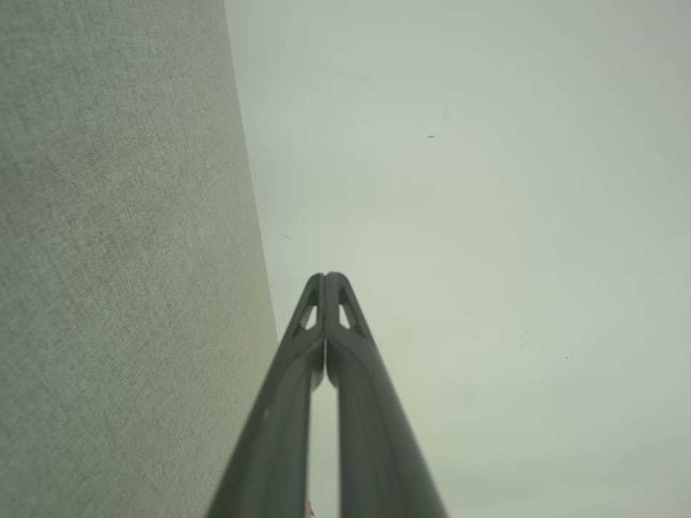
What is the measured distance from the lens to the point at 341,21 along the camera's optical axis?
0.471m

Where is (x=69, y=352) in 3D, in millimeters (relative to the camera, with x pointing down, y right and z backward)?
(47, -139, -163)

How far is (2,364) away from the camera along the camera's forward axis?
0.421 ft

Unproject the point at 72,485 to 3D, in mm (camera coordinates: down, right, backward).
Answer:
(116, -139, -159)

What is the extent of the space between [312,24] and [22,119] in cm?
43.1

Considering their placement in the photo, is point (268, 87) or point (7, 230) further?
point (268, 87)

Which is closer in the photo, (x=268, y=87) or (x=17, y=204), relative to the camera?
(x=17, y=204)

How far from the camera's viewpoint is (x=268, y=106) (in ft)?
1.628

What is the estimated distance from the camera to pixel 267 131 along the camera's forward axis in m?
0.505

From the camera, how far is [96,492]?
173 mm

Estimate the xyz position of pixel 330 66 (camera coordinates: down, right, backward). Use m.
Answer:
(-0.260, -0.020, -0.480)

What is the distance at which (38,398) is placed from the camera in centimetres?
14.4

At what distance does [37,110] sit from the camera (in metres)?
0.148

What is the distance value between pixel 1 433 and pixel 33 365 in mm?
30

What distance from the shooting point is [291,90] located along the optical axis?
49.0cm

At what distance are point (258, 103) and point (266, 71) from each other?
4.4 centimetres

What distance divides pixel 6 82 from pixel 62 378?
0.445ft

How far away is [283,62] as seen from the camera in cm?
48.6

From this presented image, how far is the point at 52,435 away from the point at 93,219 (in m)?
0.112
